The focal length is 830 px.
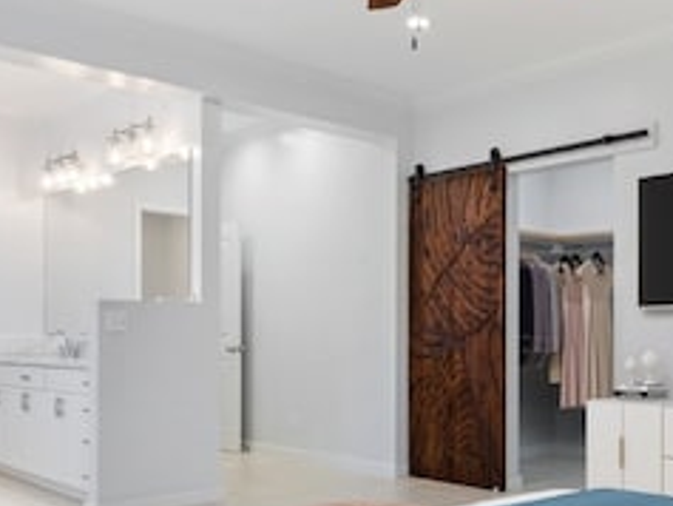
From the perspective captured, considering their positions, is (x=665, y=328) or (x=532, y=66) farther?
(x=532, y=66)

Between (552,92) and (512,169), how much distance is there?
1.79ft

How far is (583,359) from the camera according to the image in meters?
5.74

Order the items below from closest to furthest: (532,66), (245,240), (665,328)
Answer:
(665,328) < (532,66) < (245,240)

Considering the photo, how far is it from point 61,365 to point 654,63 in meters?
3.97

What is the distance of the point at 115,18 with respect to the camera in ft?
16.0

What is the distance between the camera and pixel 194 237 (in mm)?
5373

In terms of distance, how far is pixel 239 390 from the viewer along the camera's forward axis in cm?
745

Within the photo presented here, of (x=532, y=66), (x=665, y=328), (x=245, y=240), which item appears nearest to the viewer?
(x=665, y=328)

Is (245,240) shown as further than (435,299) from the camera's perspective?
Yes

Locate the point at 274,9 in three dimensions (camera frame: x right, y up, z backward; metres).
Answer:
(-0.29, 1.26, -4.66)

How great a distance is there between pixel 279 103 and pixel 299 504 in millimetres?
2515

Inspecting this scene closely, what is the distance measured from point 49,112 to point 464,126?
11.3ft

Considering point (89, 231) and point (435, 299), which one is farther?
point (89, 231)

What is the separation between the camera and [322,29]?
4.91 m

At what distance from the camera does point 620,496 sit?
2262 millimetres

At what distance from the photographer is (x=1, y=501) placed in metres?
5.25

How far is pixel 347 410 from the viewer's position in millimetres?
6451

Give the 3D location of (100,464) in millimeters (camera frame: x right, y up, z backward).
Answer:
(-1281, -1195, -4789)

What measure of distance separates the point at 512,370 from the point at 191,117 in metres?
2.61

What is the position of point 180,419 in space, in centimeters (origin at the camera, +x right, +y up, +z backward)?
(-91, -102, -513)

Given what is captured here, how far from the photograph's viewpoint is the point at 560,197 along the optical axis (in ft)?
22.9

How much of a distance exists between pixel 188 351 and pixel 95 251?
2.17 metres
